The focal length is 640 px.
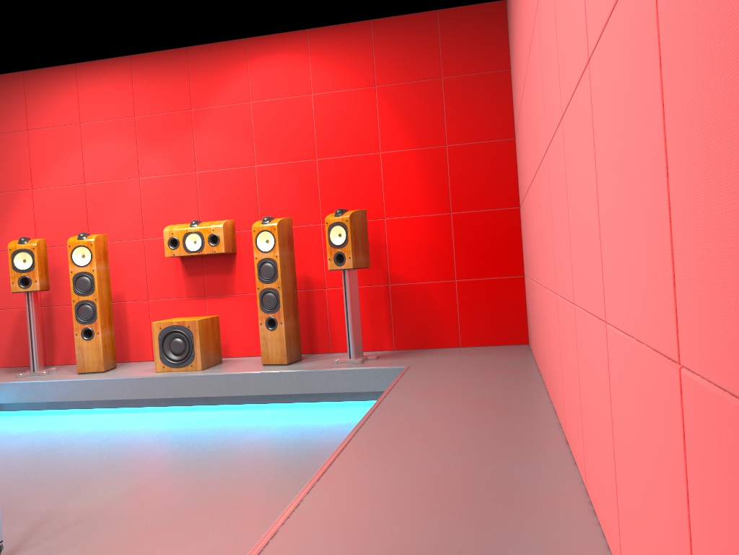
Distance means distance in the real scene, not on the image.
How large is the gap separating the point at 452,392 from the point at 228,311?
2.50m

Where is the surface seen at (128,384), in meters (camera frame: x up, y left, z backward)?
(-0.74, 1.67, -4.42)

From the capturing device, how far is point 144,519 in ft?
7.95

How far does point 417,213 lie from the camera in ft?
15.7

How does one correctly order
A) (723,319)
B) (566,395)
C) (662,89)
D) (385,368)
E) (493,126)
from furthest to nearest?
1. (493,126)
2. (385,368)
3. (566,395)
4. (662,89)
5. (723,319)

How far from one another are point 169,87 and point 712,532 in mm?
5219

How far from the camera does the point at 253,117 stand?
502 centimetres

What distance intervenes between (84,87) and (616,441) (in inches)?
210

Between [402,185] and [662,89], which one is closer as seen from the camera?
[662,89]

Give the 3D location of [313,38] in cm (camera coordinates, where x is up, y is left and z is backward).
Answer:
(183, 43, -491)

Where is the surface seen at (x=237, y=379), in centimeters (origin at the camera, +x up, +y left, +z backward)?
(-68, 88, -426)

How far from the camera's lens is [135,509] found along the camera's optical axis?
8.33 ft

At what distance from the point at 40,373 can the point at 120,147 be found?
1891 millimetres

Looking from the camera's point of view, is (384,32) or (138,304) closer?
(384,32)

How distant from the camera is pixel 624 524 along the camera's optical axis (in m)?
1.16

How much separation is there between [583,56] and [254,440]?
9.08 ft

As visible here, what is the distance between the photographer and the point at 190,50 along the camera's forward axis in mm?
5106

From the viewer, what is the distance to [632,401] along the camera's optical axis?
1016 millimetres

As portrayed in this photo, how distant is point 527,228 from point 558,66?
2130 mm

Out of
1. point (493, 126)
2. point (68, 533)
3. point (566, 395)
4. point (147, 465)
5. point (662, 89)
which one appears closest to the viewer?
point (662, 89)

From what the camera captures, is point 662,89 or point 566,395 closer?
point 662,89

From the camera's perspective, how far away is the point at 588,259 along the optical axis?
1394 mm

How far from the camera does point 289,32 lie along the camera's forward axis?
4.95 meters
